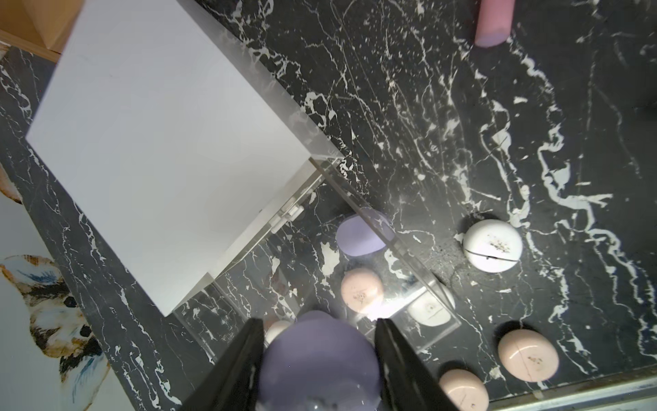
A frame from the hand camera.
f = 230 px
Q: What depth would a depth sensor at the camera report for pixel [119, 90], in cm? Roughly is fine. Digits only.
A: 14
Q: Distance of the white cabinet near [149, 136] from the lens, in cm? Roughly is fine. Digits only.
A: 14
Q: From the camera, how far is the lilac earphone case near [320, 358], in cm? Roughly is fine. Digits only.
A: 7
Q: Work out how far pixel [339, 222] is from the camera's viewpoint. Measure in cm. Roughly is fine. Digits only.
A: 28
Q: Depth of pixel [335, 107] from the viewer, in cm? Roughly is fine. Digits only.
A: 26
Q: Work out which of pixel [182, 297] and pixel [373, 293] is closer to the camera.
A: pixel [182, 297]
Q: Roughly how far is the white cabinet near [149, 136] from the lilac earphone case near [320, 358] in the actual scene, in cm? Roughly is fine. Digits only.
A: 16
